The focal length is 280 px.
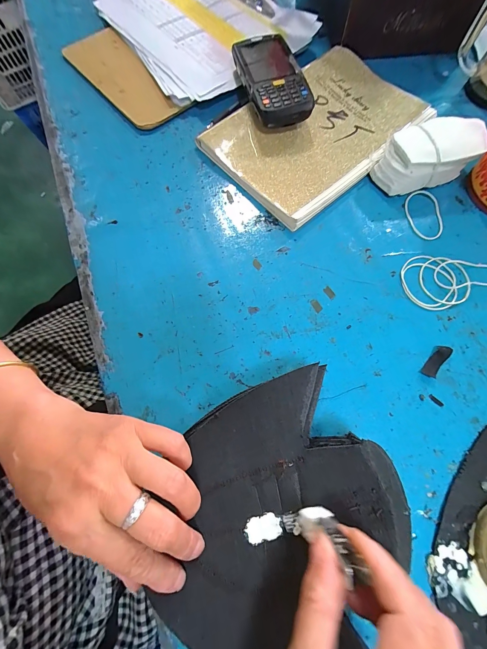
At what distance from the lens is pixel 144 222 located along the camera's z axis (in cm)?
32.4

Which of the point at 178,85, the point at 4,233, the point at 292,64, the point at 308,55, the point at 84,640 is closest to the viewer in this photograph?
the point at 84,640

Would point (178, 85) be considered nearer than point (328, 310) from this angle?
No

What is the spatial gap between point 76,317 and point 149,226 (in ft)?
0.92

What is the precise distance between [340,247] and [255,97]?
0.667 ft

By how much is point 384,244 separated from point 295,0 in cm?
50.5

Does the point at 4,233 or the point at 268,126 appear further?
the point at 4,233

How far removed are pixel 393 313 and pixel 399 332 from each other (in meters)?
0.02

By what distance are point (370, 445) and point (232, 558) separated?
118mm

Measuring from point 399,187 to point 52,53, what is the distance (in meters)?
0.56

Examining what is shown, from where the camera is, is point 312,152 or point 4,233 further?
point 4,233

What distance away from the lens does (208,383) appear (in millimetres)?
264

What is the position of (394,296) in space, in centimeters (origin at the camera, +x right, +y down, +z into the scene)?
(15.7, -3.0, 28.7)

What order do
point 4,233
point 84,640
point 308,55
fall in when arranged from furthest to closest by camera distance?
1. point 4,233
2. point 308,55
3. point 84,640

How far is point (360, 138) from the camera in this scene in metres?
0.34

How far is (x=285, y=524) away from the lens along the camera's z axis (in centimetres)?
18.4

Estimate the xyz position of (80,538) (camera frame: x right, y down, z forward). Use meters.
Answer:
(-0.085, 0.111, 0.143)

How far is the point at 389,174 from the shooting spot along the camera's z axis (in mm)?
310

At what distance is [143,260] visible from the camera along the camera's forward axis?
30.7cm

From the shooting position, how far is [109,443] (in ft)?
0.55

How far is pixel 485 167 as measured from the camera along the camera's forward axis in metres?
0.30

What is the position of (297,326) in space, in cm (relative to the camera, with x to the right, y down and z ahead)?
(5.5, 0.2, 28.0)

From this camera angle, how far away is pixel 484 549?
209 mm
